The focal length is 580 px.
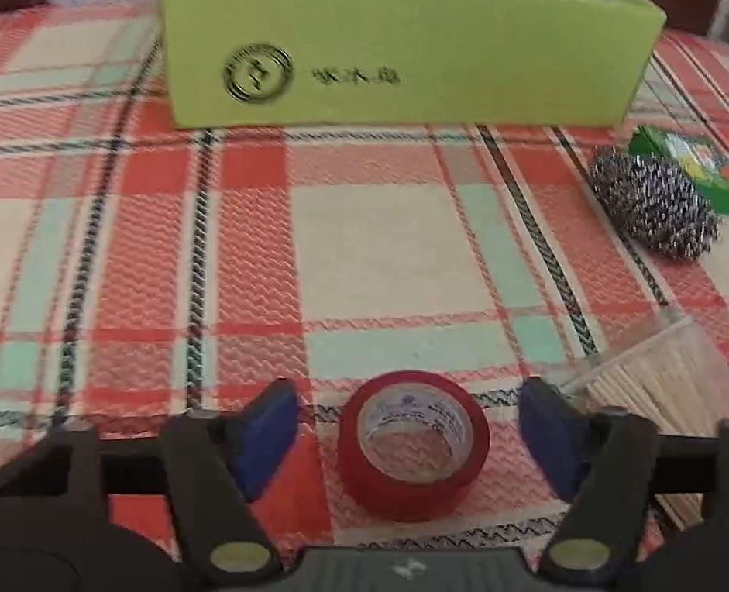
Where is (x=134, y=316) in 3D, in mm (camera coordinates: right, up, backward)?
(-88, -9, -208)

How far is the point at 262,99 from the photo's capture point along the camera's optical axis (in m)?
0.28

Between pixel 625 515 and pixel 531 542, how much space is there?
0.353 ft

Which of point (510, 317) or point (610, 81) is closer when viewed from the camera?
point (510, 317)

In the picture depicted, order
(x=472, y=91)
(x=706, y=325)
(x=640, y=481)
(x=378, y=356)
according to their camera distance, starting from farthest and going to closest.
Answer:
1. (x=472, y=91)
2. (x=706, y=325)
3. (x=378, y=356)
4. (x=640, y=481)

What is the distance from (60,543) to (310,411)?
0.431ft

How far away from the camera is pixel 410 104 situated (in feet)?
0.97

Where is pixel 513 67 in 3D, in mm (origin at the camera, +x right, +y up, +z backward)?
(79, 122, -286)

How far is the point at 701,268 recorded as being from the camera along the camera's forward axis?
0.850ft

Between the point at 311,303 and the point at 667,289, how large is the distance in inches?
6.50

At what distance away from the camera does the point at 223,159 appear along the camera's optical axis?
0.895 ft

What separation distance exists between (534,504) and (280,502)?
0.08m

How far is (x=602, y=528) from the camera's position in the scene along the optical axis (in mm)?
66

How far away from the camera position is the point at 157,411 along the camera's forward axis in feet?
0.60

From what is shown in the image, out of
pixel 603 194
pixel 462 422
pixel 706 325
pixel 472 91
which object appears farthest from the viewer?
pixel 472 91

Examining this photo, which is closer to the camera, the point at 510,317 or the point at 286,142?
the point at 510,317

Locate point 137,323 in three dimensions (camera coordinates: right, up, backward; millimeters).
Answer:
(-86, -11, -206)

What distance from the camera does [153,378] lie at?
19.2 centimetres

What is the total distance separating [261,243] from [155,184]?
2.59 inches

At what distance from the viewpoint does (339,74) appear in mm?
273

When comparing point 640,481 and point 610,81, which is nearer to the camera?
point 640,481

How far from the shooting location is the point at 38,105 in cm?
28.7

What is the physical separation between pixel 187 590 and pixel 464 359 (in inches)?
6.43
